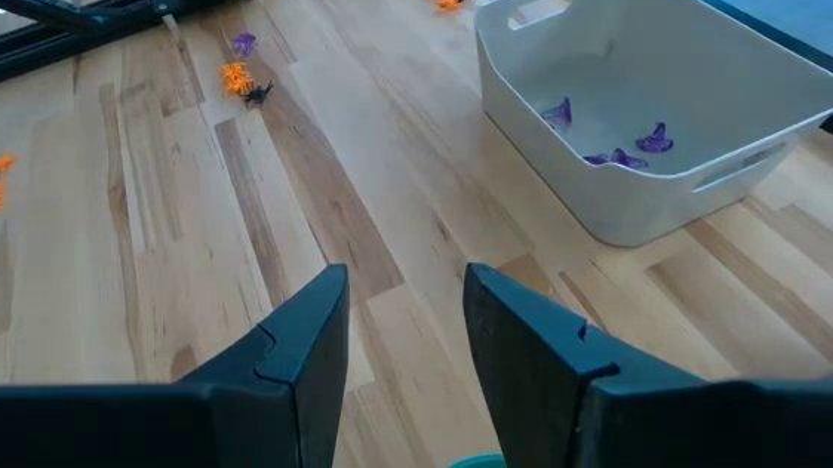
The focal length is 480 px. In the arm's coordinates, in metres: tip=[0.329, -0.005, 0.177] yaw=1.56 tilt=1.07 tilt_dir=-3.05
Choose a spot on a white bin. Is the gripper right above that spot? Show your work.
White bin: at (649, 59)
Spot straight below the gripper: (451, 463)
Error right in the image ≈ 0.186 m
Error up in the image ≈ 0.272 m
Image right, in the arm's axes = (cos(yaw), sin(yaw)) = (cos(1.56), sin(1.56)) = (0.011, 1.000)
Image up, in the arm's axes = (-sin(yaw), cos(yaw)) = (-1.000, 0.011)
Move = error right × image right + error up × image up = 0.186 × (0.011, 1.000) + 0.272 × (-1.000, 0.011) = (-0.270, 0.189) m
Goal = tip + move = (0.329, -0.005) + (-0.270, 0.189) = (0.059, 0.184) m
Length of the move = √((-0.270)² + 0.189²) = 0.330 m
Lined up (within 0.02 m)? 0.330 ≥ 0.02, so no
